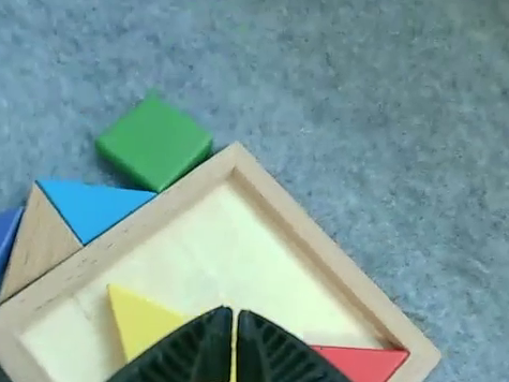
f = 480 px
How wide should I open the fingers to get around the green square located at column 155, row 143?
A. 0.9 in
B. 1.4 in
B
